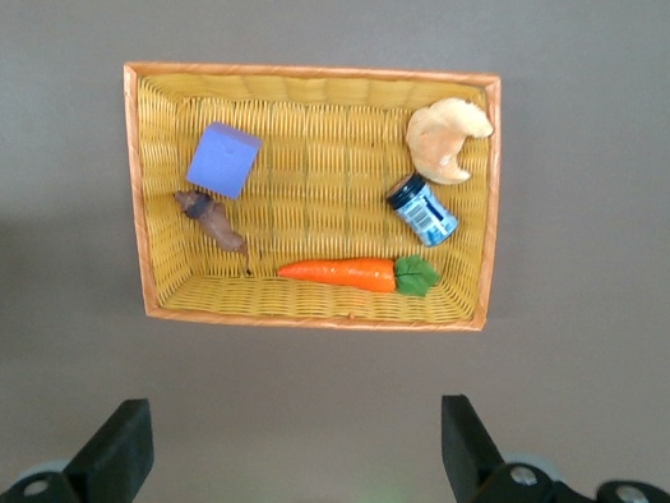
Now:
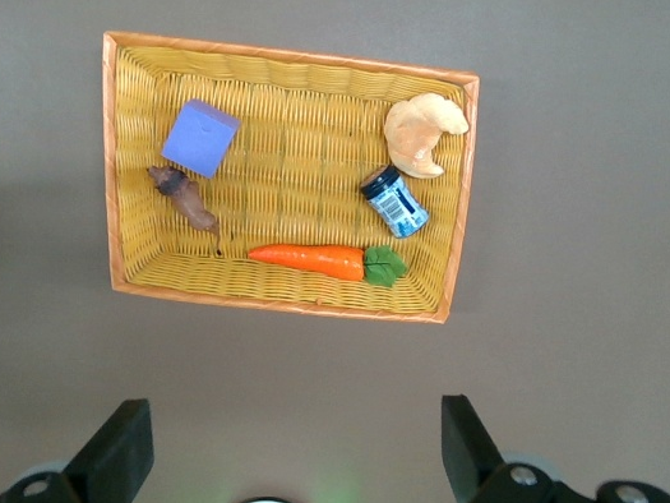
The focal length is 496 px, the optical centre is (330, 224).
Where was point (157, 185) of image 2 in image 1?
[184, 210]
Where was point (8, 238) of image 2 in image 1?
[44, 270]
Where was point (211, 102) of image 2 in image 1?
[232, 124]
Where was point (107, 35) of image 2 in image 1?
[127, 66]
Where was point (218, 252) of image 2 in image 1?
[248, 271]
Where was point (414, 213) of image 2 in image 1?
[442, 221]
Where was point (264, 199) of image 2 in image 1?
[291, 216]
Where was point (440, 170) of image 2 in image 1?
[467, 175]
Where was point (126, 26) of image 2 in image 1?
[145, 55]
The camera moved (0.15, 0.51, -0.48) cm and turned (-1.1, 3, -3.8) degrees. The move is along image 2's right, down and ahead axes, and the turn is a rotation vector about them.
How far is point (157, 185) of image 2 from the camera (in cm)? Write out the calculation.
Match in image 1: (184, 210)
Lens distortion: small
Without the rotation = (184, 210) rotated by (1.1, -3, 3.8) degrees = (157, 189)
Disparity in y = 189 - 185 = 4 px, too small to triangulate
Depth: about 53.2 cm
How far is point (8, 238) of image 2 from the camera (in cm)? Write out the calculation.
Match in image 1: (44, 270)
Lens distortion: small
Without the rotation = (44, 270) rotated by (1.1, -3, 3.8) degrees = (6, 241)
Disparity in y = 241 - 238 = 3 px, too small to triangulate
Depth: about 60.9 cm
